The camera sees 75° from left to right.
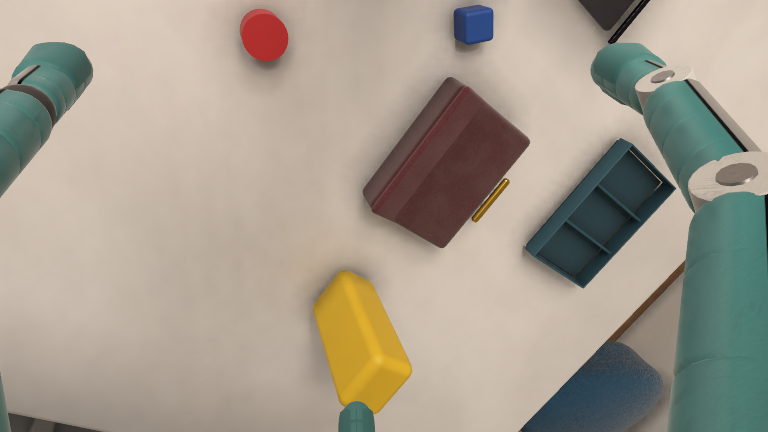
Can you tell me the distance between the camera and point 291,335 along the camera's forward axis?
71.9 cm

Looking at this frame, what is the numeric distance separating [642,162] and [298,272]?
536 millimetres

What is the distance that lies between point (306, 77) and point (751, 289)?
53.0cm

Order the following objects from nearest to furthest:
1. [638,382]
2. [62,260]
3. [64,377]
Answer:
[62,260] → [64,377] → [638,382]

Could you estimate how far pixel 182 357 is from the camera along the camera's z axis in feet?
2.232

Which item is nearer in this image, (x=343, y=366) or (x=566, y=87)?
(x=343, y=366)

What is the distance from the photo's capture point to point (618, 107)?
0.700 m

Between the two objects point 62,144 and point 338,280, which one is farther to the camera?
point 338,280

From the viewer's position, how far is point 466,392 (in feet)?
2.963

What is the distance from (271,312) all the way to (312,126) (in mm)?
268

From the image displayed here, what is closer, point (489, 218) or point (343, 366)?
point (343, 366)

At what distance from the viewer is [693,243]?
3.06 inches

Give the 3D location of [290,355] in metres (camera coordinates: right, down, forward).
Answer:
(-0.136, 0.203, 0.737)

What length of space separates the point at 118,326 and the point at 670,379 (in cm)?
214.3

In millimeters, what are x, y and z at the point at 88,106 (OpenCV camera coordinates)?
(-293, -109, 501)

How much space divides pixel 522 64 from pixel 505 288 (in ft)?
1.160

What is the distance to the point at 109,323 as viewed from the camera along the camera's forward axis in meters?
0.623

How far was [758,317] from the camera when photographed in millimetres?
61

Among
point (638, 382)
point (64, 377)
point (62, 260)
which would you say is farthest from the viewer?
point (638, 382)

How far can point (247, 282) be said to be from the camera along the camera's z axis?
2.148 ft

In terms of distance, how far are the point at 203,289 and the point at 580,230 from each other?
21.13 inches

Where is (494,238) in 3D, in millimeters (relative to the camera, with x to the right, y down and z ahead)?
(163, 33, 747)

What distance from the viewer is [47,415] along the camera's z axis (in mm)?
660
